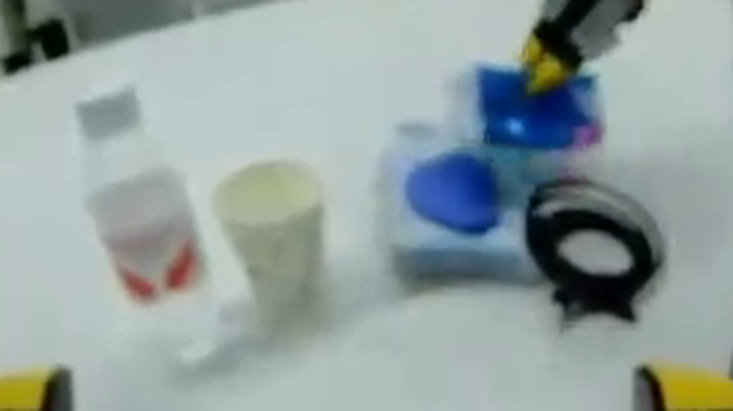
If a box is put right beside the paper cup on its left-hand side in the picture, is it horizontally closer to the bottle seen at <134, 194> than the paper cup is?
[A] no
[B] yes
B

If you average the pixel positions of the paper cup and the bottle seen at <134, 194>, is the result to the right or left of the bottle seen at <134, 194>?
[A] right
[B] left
A

